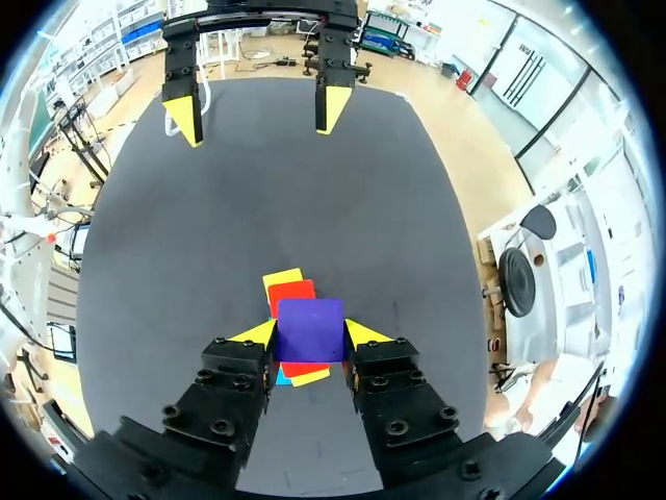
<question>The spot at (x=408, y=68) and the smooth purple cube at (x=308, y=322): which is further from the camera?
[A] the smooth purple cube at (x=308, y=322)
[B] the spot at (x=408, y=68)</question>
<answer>[B] the spot at (x=408, y=68)</answer>
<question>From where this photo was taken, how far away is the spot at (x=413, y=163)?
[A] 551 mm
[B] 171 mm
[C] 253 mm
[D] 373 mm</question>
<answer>[D] 373 mm</answer>
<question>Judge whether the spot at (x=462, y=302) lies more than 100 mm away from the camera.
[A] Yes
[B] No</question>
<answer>[A] Yes</answer>
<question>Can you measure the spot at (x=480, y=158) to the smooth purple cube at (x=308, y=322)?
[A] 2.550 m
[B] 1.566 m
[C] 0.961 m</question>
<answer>[A] 2.550 m</answer>
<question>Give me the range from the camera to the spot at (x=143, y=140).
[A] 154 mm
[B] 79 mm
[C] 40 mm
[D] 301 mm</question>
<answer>[D] 301 mm</answer>
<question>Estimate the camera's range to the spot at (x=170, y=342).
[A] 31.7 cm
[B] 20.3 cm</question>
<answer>[B] 20.3 cm</answer>
